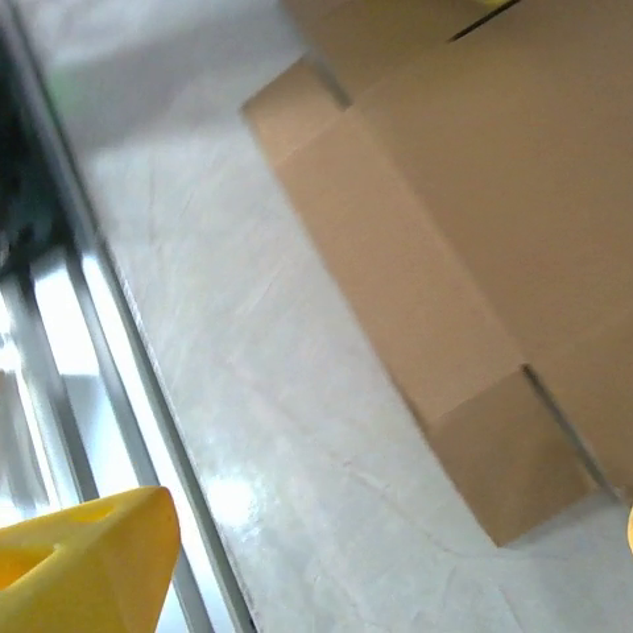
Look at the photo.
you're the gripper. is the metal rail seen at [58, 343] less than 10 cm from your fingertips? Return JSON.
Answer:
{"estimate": false}
